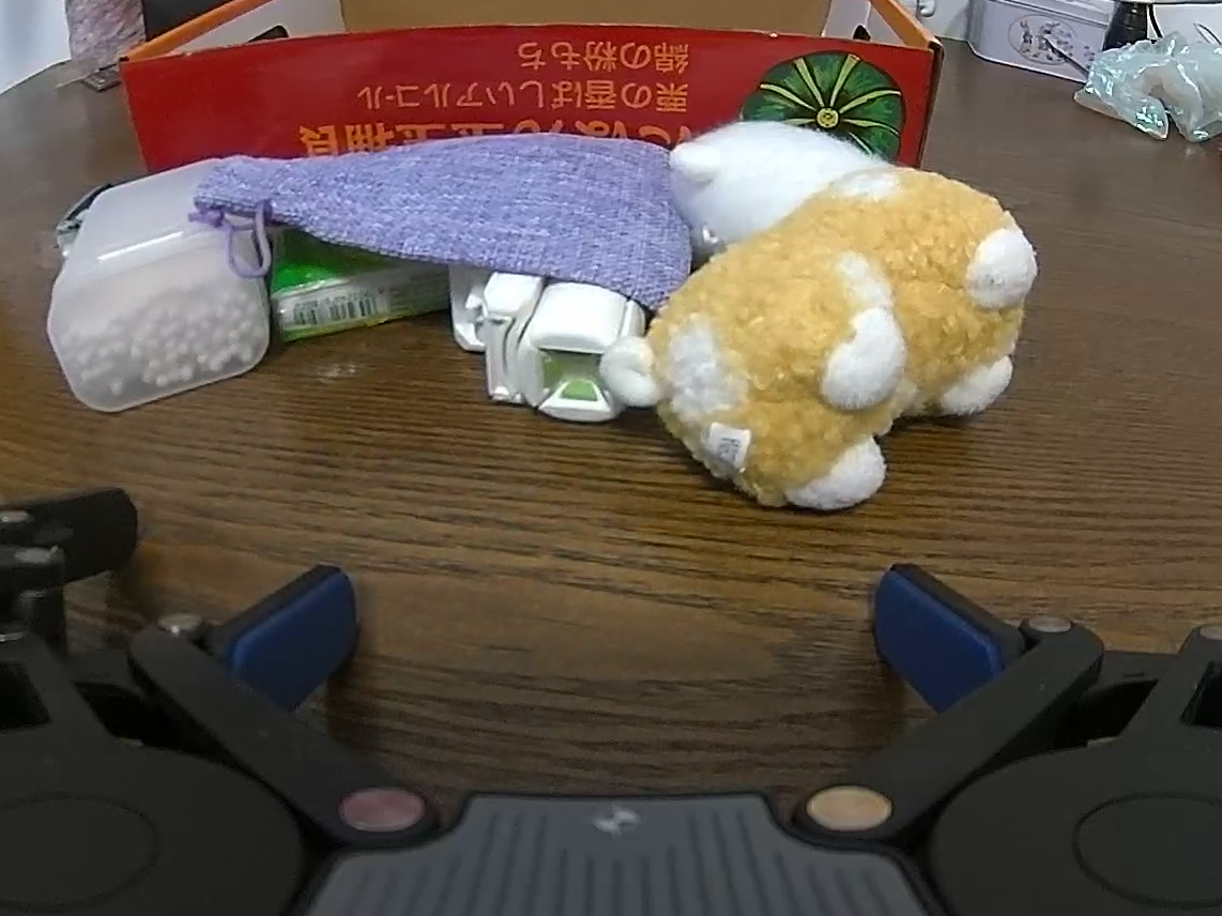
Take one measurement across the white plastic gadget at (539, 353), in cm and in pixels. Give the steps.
True span ≈ 3.2 cm
Opposite edges: (531, 408), (551, 280)
Span in pixels = √((551 - 531)² + (408 - 280)²) = 130 px
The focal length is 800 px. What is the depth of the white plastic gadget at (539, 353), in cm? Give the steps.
Depth = focal length × true span / span in pixels = 800 × 3.2 / 130 = 19.7 cm
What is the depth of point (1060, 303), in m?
0.25
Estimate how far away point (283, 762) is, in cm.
6.0
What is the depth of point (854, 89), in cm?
25.5
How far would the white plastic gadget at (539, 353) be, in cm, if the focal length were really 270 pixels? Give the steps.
Depth = focal length × true span / span in pixels = 270 × 3.2 / 130 = 6.6 cm
